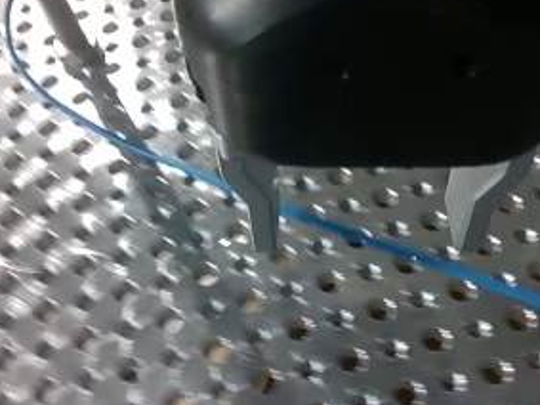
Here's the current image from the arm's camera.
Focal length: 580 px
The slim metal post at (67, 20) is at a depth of 26.5 centimetres.
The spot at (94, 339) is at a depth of 20.4 centimetres.
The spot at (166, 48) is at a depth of 27.9 centimetres.
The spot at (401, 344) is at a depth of 18.5 centimetres.
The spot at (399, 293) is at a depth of 19.5 centimetres.
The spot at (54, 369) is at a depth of 20.1 centimetres.
